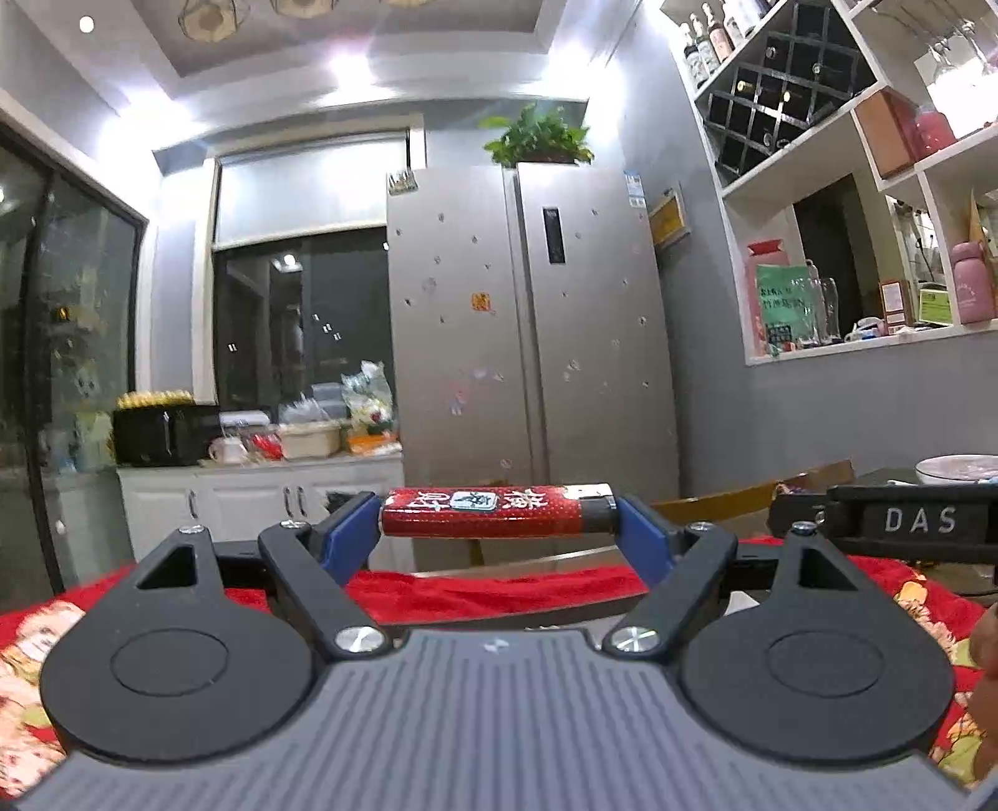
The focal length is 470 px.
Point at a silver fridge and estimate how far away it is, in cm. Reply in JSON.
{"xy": [531, 325], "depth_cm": 146.0}
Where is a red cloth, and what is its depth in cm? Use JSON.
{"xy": [499, 590], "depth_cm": 44.1}
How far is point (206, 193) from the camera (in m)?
2.013
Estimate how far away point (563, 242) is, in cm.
148.0
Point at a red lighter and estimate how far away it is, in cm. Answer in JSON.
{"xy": [492, 512], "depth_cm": 14.2}
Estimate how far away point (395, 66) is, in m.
1.811
